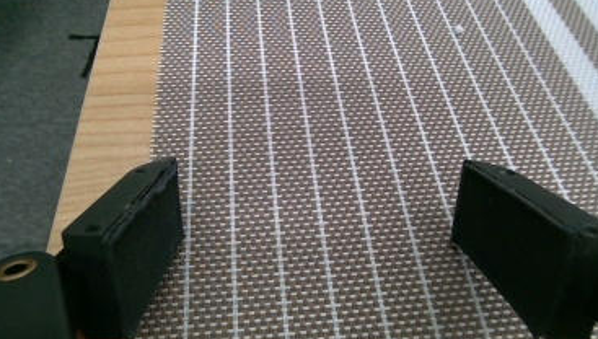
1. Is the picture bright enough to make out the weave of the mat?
Yes, the weave is clearly visible.
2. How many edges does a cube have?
Twelve edges
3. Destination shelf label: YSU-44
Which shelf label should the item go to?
It should go to the shelf labelled YSU-44.
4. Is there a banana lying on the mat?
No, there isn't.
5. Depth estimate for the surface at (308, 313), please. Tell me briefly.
Roughly 9.4cm from the viewpoint.
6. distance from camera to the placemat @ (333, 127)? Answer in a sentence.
It's roughly 12.1cm from the lens.
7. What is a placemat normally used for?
Protecting the table during meals
